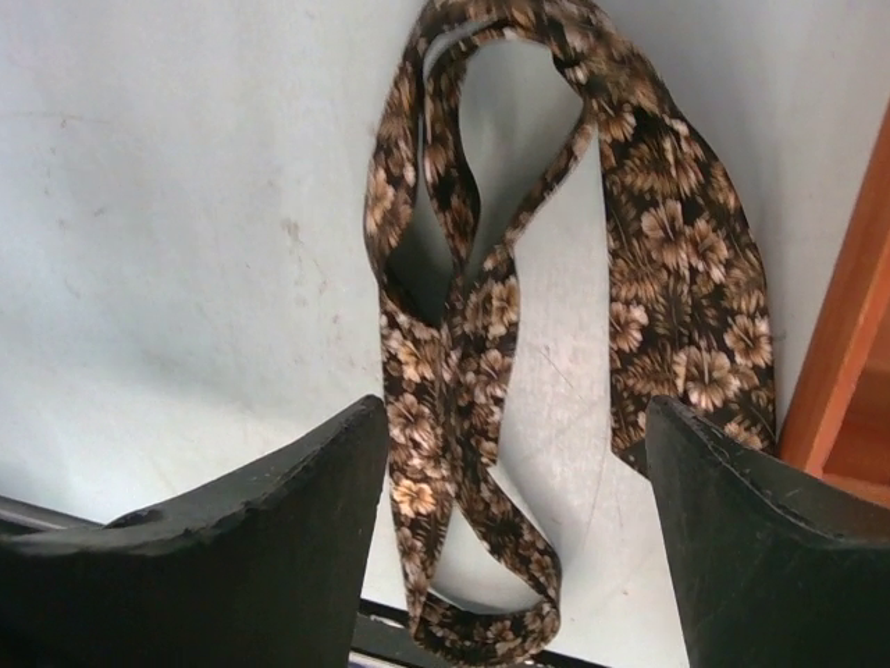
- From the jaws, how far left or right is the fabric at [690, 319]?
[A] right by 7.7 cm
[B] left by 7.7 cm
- [A] right by 7.7 cm
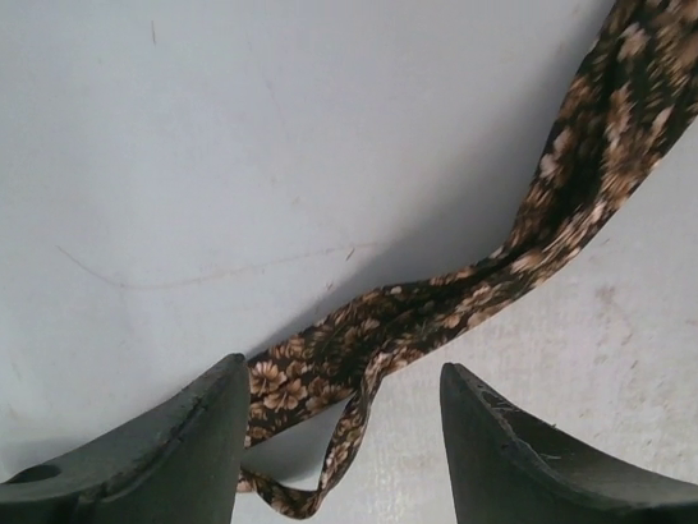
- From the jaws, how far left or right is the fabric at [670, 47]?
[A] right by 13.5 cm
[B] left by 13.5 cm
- [A] right by 13.5 cm
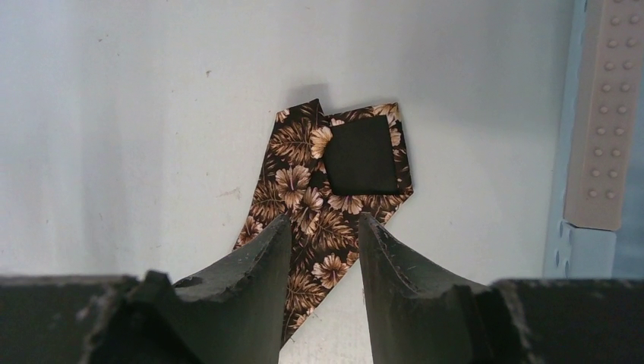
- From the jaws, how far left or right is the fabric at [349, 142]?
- Right by 1.6 cm.
